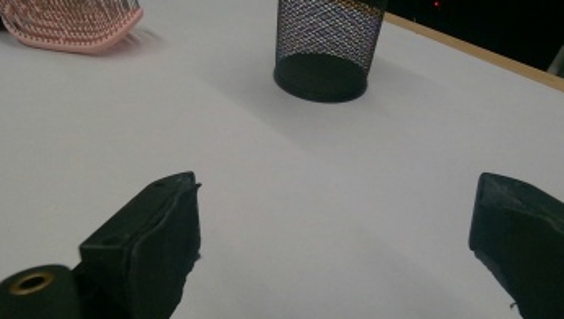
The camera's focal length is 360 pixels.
In camera coordinates, the hairbrush located at [64, 12] has a depth of 13.1 in.
The range from the camera to the point at [284, 137] is 9.7 in.
Seen from the camera, the point at [540, 303] lies at a depth of 2.7 in.
